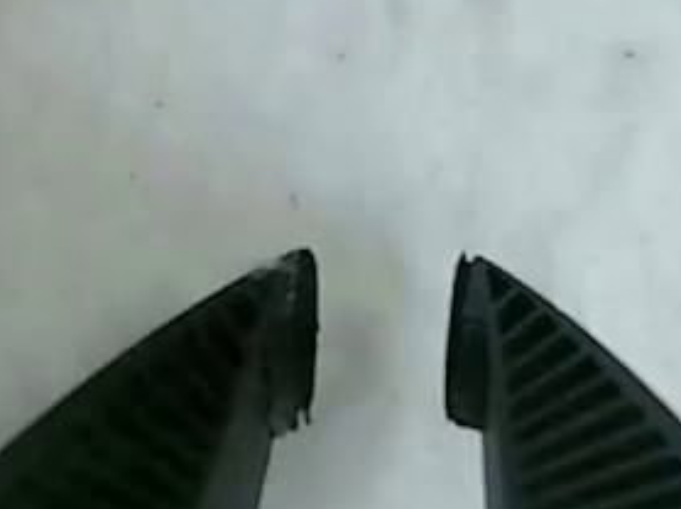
Is the gap between the camera and the spot at [366, 282] smaller than 9 centimeters? True or false?

False

Quick sanity check: the spot at [28, 1] more than 10 centimeters out from the camera? True or false?

True

Distance from camera: which is greater, the spot at [287, 307] or the spot at [368, 123]? Reply in plain English.

The spot at [368, 123] lies farther out.

